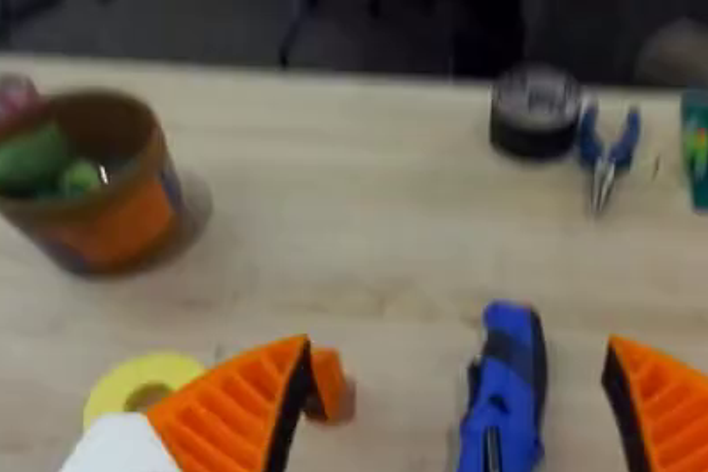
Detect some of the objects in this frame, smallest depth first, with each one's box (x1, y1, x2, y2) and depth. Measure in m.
- yellow tape roll: [83, 351, 206, 431]; 0.465 m
- blue pliers: [577, 103, 641, 215]; 0.598 m
- black tape roll: [490, 66, 580, 160]; 0.604 m

